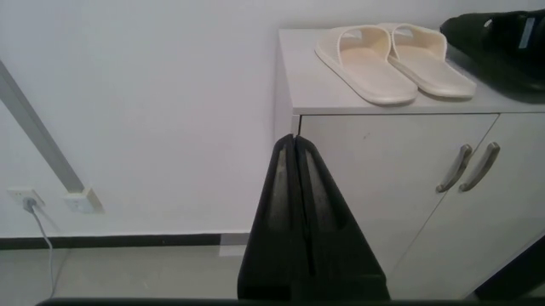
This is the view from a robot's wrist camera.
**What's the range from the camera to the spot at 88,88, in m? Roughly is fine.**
0.49 meters

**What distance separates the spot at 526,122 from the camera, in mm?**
297 millimeters

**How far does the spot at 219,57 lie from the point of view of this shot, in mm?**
472 millimeters

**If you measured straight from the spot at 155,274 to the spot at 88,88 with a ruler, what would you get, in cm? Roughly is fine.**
53 centimeters

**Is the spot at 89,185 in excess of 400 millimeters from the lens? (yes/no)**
Yes

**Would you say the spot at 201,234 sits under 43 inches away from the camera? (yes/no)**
Yes

